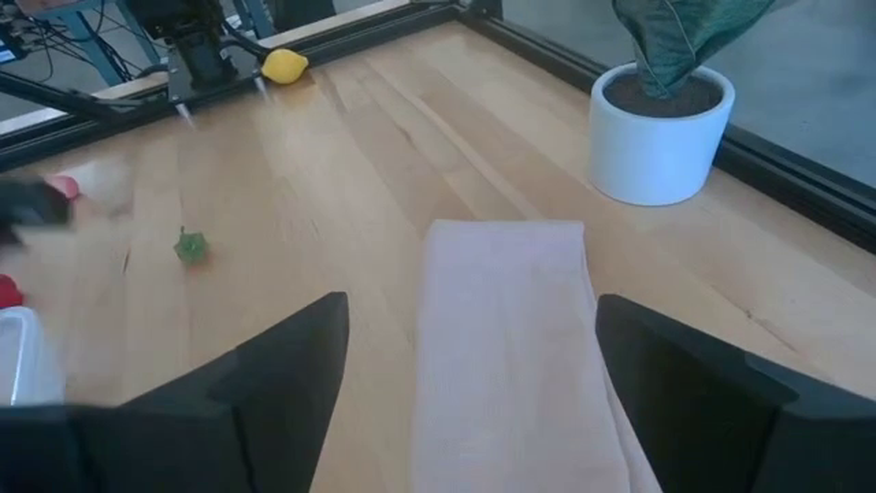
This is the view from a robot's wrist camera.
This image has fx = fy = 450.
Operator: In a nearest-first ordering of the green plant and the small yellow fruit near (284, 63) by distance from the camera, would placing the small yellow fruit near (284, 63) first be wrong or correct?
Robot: wrong
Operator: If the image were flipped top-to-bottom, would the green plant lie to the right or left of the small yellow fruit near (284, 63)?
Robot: right
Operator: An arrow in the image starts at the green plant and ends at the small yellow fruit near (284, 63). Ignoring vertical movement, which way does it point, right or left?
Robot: left
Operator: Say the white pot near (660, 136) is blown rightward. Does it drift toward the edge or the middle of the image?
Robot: the edge
